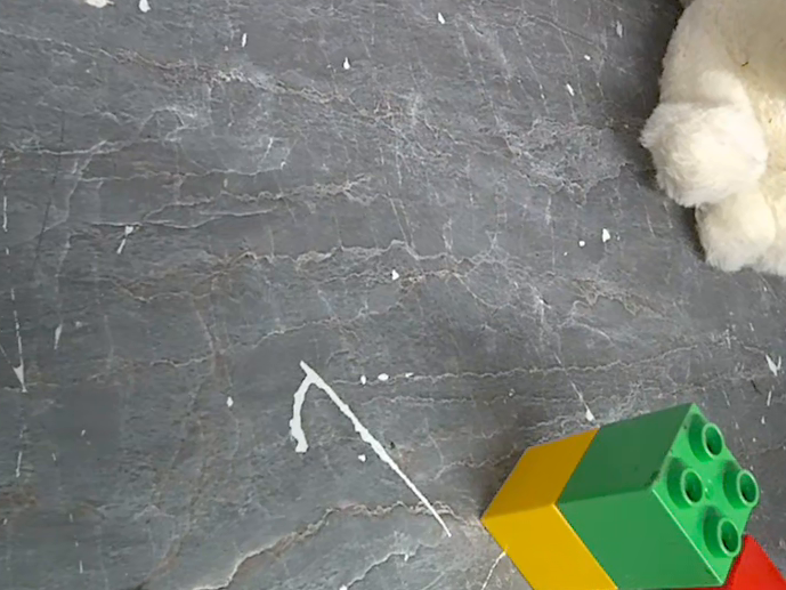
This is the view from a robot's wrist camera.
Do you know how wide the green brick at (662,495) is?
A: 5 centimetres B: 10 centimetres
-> A
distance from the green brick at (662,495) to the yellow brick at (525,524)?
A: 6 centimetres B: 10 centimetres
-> A
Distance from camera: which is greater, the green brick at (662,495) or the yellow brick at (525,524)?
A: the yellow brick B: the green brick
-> A
